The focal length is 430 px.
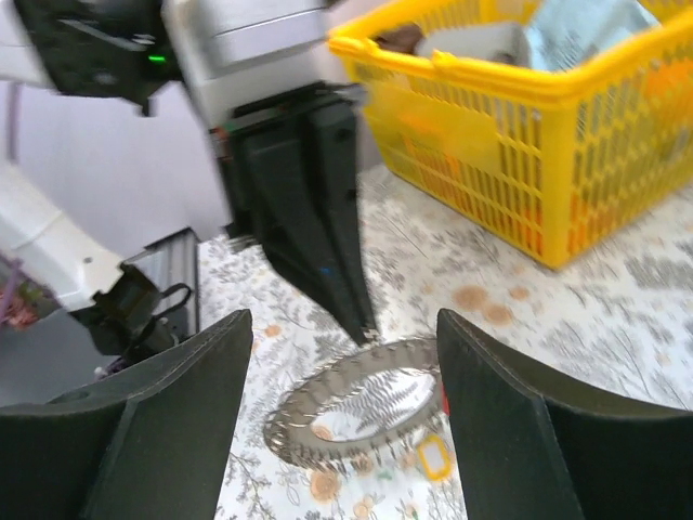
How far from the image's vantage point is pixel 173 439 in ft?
0.275

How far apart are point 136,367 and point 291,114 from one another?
0.130 metres

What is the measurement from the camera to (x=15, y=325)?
0.722 m

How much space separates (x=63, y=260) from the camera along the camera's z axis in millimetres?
428

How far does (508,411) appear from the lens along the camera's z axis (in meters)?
0.083

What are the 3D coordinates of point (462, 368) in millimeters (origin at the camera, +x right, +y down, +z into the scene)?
(32, 29, 117)

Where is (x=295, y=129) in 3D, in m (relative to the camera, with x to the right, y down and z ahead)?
(-0.023, -0.059, 0.187)

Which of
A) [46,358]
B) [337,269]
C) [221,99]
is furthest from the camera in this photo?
[46,358]

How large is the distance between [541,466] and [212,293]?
63.0cm

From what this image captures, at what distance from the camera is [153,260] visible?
0.783 meters

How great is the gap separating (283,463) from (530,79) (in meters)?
0.401

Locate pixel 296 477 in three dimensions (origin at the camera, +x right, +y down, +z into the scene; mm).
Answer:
(-48, 199, 397)

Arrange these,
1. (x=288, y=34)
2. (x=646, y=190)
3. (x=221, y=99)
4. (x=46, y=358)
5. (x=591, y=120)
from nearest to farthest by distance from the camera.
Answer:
(x=288, y=34) → (x=221, y=99) → (x=591, y=120) → (x=646, y=190) → (x=46, y=358)

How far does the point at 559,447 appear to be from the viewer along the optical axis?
6.3 centimetres

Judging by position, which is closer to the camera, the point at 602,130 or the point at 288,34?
the point at 288,34

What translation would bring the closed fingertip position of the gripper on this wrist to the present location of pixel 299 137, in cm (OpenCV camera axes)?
(-2.0, -7.7, 4.2)

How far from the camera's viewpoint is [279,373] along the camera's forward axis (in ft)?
1.628

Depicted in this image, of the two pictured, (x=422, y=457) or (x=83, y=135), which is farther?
(x=83, y=135)

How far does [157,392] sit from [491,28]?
58.4cm

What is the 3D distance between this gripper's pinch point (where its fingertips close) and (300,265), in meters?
0.086

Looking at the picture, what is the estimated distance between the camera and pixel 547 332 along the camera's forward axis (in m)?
0.432

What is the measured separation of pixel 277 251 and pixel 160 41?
0.444ft

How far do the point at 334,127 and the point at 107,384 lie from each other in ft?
0.462

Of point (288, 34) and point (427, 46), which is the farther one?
point (427, 46)

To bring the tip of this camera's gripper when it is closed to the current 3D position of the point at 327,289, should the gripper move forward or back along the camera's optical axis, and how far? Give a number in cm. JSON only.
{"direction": "forward", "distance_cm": 7.3}

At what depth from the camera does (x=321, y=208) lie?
0.691 feet

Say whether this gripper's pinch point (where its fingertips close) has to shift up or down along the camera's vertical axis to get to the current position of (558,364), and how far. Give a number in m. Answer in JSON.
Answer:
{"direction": "down", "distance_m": 0.076}
